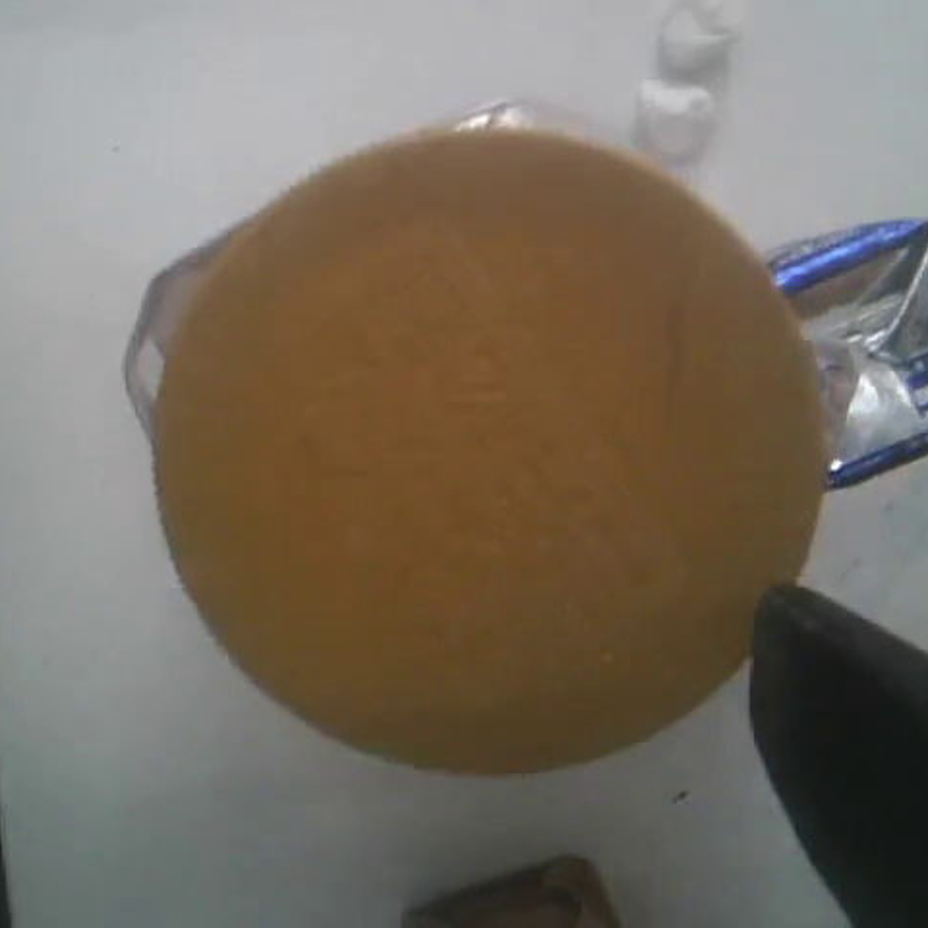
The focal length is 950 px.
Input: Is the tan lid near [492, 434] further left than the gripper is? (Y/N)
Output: N
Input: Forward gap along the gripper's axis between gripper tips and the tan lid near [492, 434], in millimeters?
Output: About 25 millimeters along the axis.
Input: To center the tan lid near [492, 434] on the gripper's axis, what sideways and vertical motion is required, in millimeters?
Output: The gripper should go 19 millimeters to the right and 25 millimeters up.
